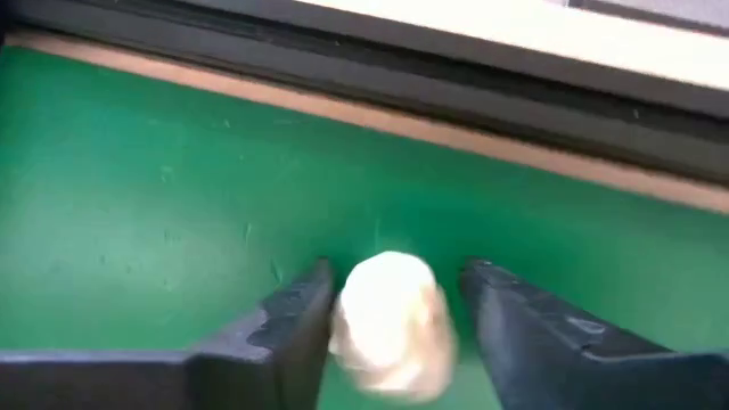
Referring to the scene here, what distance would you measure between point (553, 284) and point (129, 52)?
156 mm

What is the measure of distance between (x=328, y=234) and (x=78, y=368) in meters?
0.084

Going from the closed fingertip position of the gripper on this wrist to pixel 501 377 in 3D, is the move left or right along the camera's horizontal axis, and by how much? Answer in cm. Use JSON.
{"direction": "right", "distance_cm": 2.0}

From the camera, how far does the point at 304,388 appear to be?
75 millimetres

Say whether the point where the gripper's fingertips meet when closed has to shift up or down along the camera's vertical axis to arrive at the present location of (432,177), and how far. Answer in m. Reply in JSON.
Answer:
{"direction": "up", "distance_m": 0.029}

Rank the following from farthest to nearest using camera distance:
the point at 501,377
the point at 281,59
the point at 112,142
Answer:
1. the point at 112,142
2. the point at 281,59
3. the point at 501,377

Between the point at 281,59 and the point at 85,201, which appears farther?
the point at 85,201

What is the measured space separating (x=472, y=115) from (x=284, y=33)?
57 mm

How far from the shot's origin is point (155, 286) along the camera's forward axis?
126 mm

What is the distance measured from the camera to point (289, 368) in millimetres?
65

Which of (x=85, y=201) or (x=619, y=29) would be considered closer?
(x=619, y=29)

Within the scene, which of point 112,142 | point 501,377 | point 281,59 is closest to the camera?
point 501,377

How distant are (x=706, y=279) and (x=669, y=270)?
0.011 m

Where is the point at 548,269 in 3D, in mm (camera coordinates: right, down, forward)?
(55, 18, 112)

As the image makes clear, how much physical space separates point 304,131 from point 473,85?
0.053 m

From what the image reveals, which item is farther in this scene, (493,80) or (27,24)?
(27,24)

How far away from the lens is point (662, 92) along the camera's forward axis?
9.3cm

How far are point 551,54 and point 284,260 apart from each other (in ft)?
0.322

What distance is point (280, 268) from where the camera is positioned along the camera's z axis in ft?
0.397

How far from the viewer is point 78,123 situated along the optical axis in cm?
12.6

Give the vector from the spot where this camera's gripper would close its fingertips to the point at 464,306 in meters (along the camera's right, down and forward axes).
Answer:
(0.019, 0.011, 0.003)

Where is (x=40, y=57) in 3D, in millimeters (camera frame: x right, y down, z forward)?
(-113, -52, 126)

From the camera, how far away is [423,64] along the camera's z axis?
0.329ft

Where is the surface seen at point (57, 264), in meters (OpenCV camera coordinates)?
(-0.109, 0.020, 0.128)

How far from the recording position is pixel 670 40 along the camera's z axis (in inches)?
3.87

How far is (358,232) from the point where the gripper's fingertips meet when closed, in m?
0.019

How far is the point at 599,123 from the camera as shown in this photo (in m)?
0.097
